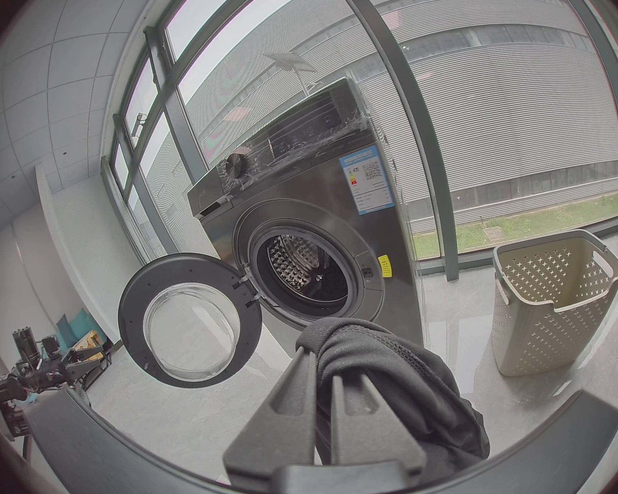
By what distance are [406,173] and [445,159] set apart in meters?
0.20

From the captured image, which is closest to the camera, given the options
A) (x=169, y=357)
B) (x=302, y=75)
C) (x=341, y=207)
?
(x=341, y=207)

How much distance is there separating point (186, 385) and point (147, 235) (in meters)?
3.33

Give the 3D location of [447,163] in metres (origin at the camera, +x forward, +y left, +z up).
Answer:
(0.692, -0.638, 0.388)

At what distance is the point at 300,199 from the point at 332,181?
0.266ft

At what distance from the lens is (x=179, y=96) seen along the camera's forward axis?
1.13 metres

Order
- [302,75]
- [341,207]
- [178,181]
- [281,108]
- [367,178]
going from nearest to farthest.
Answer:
[367,178] → [341,207] → [302,75] → [281,108] → [178,181]

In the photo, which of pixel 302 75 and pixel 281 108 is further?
pixel 281 108

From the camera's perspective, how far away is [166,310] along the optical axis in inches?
17.81

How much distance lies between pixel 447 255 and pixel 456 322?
322mm

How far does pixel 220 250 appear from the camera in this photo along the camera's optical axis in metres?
0.61

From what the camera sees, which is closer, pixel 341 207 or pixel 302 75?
pixel 341 207

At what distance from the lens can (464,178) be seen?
2.232 ft

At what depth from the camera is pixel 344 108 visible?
0.835ft

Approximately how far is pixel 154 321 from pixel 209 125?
137.1cm

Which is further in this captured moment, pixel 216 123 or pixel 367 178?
pixel 216 123

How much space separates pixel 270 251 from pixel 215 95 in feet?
4.19

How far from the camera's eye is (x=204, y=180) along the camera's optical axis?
0.48 meters

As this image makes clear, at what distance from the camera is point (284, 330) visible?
687 millimetres

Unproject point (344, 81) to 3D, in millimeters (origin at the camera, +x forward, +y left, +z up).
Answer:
(240, -55, 271)

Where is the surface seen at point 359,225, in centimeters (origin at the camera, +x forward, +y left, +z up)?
(35.1, -9.8, 4.1)

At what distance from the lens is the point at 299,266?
2.484 feet

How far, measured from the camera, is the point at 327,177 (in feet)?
1.09
